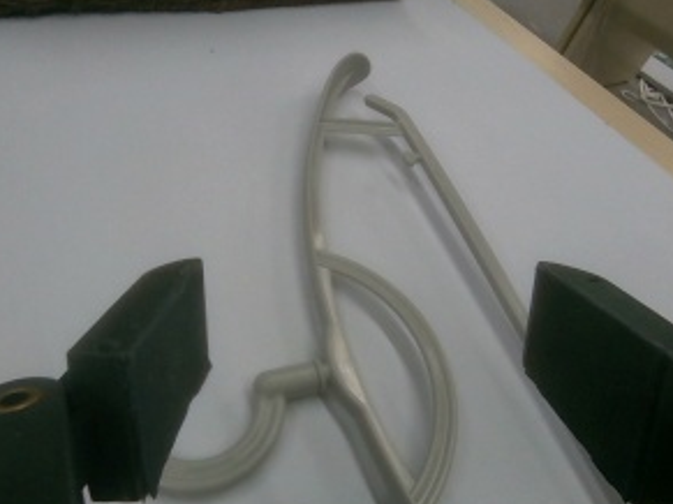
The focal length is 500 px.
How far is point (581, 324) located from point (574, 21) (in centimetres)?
187.1

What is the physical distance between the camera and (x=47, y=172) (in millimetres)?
248

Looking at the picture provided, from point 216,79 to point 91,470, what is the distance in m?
0.30

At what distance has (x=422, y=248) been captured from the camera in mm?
273

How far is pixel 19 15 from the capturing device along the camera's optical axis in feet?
1.06

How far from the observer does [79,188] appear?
246 mm

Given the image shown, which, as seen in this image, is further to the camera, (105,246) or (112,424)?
(105,246)

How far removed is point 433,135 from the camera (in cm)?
34.6

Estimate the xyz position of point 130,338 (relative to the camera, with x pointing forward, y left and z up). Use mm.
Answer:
(70, 29, -12)

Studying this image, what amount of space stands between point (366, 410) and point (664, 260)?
0.23 m

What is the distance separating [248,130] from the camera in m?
0.30

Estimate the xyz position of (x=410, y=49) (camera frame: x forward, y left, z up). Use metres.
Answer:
(0.416, -0.060, 0.166)

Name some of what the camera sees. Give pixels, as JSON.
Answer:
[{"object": "grey hanger", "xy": [341, 327]}]

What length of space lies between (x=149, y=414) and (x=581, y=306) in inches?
2.80

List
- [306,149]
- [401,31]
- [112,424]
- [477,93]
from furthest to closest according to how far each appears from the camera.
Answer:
[401,31], [477,93], [306,149], [112,424]

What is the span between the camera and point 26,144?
25.7cm

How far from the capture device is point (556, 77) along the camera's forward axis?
1.566 feet

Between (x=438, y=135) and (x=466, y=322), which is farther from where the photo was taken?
(x=438, y=135)
